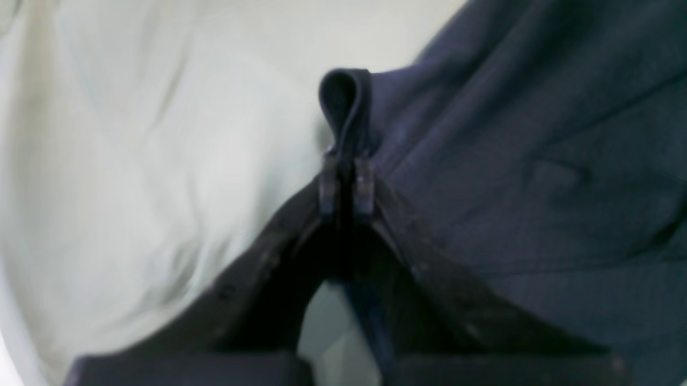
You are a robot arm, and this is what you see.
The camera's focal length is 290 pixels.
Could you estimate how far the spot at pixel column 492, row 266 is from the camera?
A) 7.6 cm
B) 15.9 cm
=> B)
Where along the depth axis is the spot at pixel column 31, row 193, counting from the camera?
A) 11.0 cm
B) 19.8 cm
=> B)
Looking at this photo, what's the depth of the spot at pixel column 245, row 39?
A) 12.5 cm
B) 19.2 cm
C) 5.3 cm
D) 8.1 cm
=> B)
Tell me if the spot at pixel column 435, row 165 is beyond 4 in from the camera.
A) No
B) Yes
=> B)
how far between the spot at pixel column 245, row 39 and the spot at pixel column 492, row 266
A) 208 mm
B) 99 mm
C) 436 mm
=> A)
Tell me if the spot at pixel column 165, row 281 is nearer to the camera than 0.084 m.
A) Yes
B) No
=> B)
